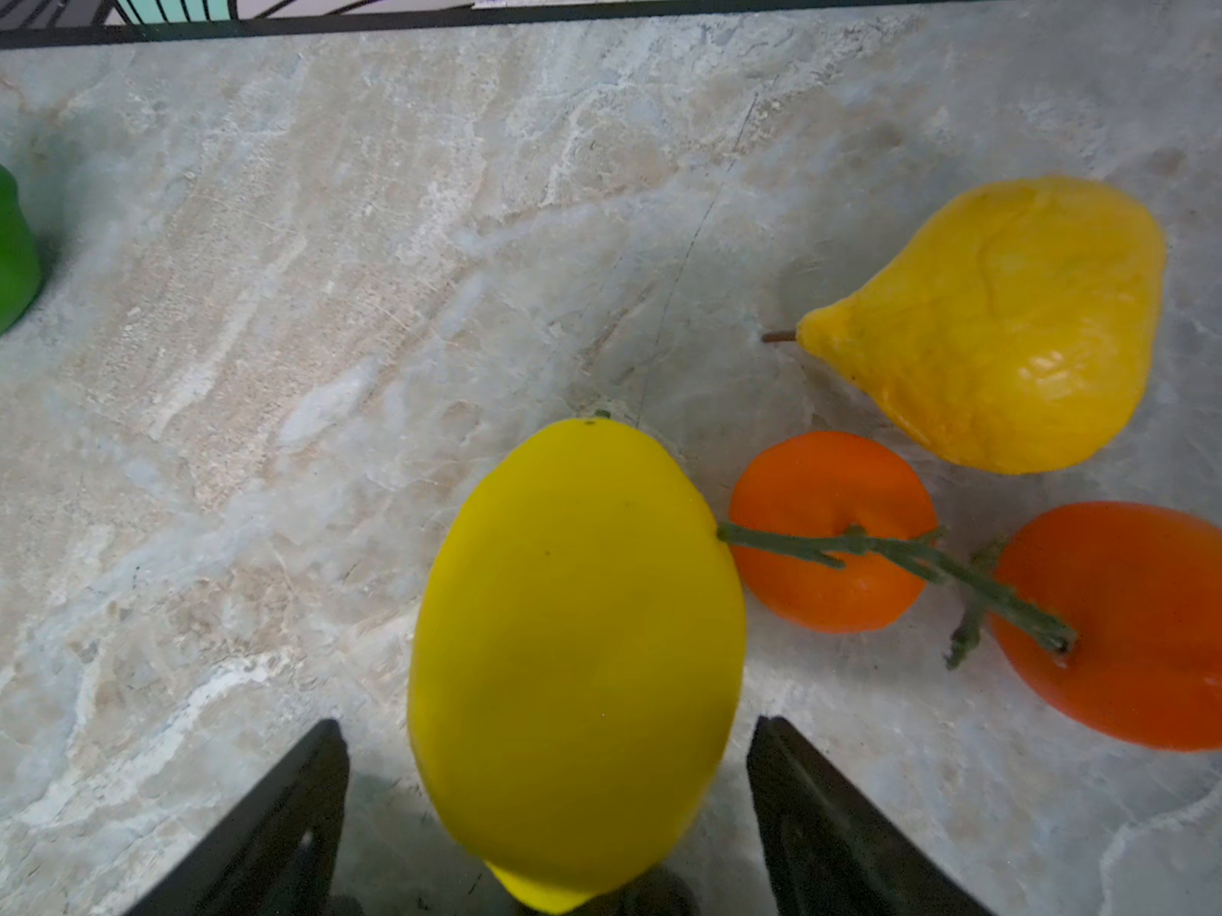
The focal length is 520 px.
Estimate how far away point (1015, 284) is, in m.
0.094
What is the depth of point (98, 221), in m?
0.189
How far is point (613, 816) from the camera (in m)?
0.084
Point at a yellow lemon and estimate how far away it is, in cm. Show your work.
Pixel: (574, 636)
Edge pixels: (418, 620), (736, 710)
Size in the image = √((736 − 418)² + (710 − 620)²) = 330 px
Real size ≈ 6.0 cm
Distance = focal length × real size / size in the image = 520 × 6.0 / 330 = 9.5 cm
